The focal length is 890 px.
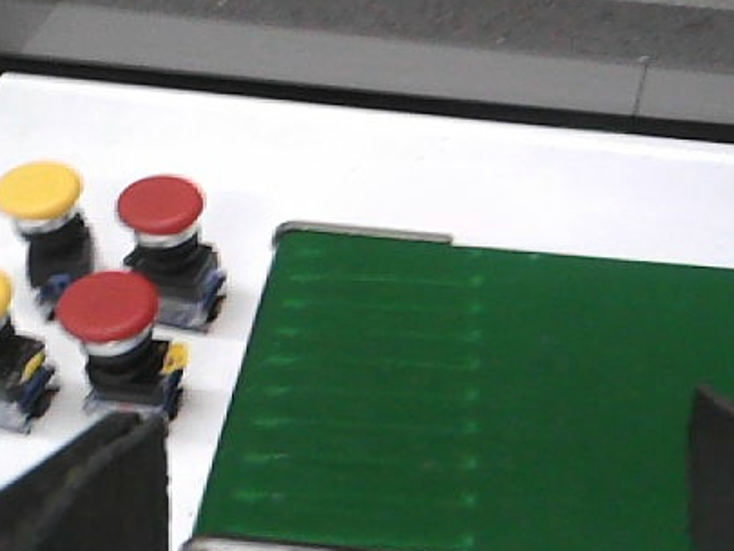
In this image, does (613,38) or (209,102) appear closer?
(613,38)

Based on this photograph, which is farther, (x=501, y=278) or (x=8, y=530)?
(x=501, y=278)

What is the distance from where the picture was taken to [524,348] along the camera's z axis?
350 mm

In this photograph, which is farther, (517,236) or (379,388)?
(517,236)

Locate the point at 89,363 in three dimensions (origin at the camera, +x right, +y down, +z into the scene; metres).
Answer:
(-0.114, 0.036, 0.377)

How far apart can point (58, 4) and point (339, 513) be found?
0.41 meters

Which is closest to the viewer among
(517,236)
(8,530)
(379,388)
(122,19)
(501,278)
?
(8,530)

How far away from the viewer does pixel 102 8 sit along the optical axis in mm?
562

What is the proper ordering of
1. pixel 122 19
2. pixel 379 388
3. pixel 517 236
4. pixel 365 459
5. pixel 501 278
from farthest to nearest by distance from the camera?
pixel 122 19 → pixel 517 236 → pixel 501 278 → pixel 379 388 → pixel 365 459

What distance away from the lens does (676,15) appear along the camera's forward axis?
494mm

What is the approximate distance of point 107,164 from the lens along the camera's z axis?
0.54 metres

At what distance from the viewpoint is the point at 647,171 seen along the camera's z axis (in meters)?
0.53

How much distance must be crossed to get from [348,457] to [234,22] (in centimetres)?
33.1

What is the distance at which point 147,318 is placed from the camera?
0.36 m

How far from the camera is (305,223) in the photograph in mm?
398

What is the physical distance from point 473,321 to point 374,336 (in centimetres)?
4.1

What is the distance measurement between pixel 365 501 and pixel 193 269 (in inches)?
6.43

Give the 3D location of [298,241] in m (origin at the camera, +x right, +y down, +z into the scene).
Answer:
(-0.030, -0.015, 0.392)

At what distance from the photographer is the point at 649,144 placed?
55.1 centimetres

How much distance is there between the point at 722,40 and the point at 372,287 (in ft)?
0.91

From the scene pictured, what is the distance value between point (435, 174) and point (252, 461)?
0.854 feet

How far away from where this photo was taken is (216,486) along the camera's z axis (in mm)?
309

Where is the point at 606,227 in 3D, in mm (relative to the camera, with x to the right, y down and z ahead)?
(136, -27, 498)
